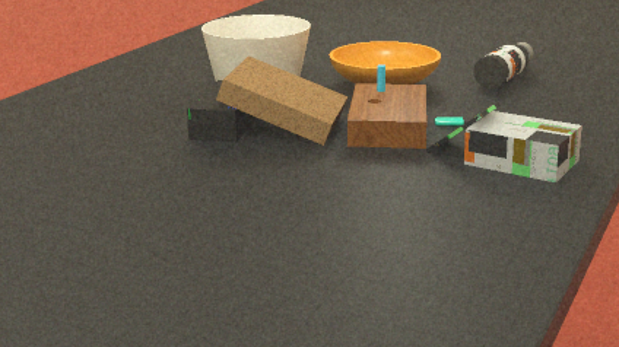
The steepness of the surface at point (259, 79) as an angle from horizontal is 21 deg.
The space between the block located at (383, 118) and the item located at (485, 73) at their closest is 12 cm.
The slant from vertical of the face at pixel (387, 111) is 90 deg.
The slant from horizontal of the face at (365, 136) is 90 deg.
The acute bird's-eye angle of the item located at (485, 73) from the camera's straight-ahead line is 33 deg.
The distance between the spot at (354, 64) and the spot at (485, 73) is 18 cm.
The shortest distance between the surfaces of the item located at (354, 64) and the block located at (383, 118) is 3 cm.
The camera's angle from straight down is 68 deg.
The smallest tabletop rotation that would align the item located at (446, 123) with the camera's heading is 88 deg.
